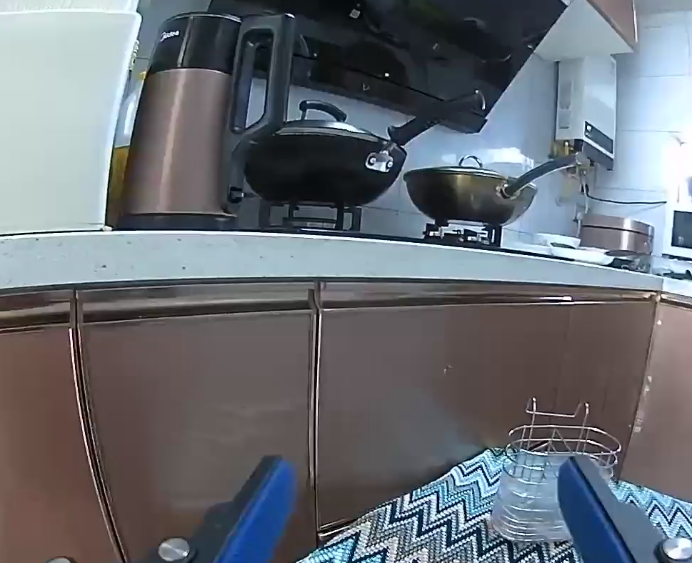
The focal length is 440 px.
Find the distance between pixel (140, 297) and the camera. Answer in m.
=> About 0.383 meters
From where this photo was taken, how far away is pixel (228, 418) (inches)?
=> About 17.5 inches
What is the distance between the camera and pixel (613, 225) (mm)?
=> About 1506 millimeters
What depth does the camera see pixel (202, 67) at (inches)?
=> About 17.3 inches
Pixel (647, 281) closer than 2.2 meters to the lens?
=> Yes
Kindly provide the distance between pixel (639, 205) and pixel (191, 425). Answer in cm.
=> About 195.1 centimeters
